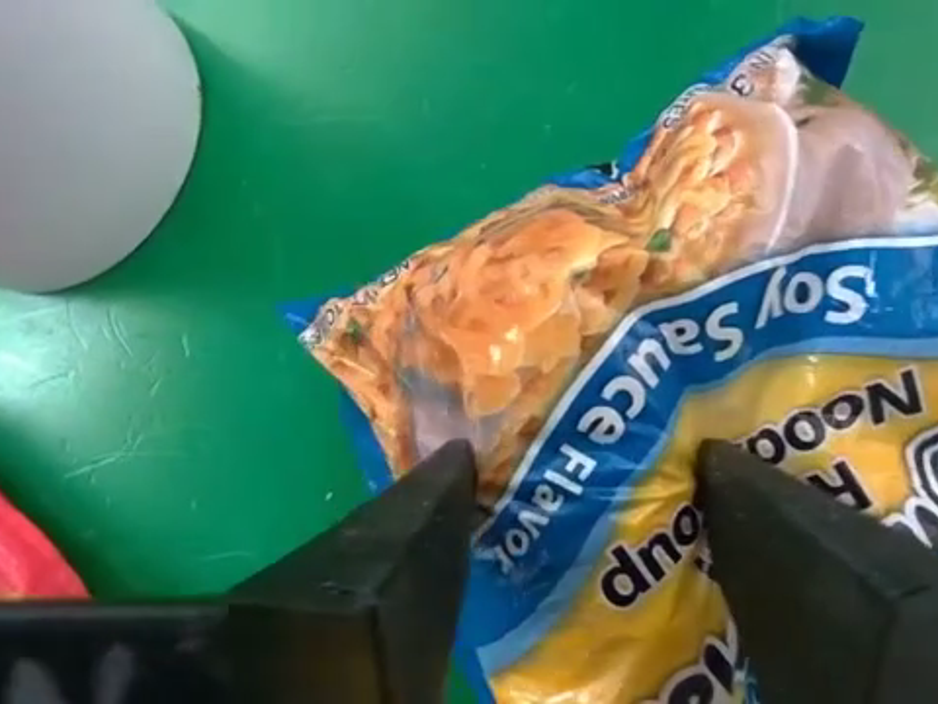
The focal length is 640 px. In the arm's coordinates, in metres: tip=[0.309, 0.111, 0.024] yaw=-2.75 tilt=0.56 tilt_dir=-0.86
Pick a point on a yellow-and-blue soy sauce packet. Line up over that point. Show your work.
Yellow-and-blue soy sauce packet: pixel (722, 392)
Where the gripper would land: (589, 468)
Offset right in the picture ≈ 0.022 m
Offset up in the picture ≈ 0.011 m
Picture right, in the arm's axes = (cos(yaw), sin(yaw)) = (cos(-2.75), sin(-2.75)) = (-0.924, -0.382)
Picture up, in the arm's axes = (-sin(yaw), cos(yaw)) = (0.382, -0.924)
Move = offset right × picture right + offset up × picture up = 0.022 × (-0.924, -0.382) + 0.011 × (0.382, -0.924) = (-0.016, -0.019) m
Target = tip + move = (0.309, 0.111) + (-0.016, -0.019) = (0.293, 0.092) m
Length of the move = √((-0.016)² + (-0.019)²) = 0.025 m
Already lined up (within 0.02 m)? 0.025 ≥ 0.02, so no
